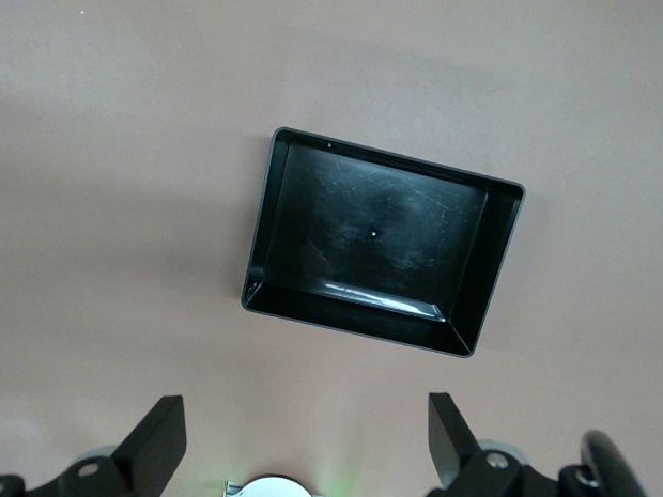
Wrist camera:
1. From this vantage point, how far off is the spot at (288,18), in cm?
56.4 cm
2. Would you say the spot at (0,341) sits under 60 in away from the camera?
Yes
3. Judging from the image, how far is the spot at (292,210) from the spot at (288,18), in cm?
26.3 cm
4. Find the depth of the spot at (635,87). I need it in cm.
57.3 cm
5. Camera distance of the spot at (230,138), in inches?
23.6 in
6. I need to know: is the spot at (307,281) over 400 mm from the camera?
Yes
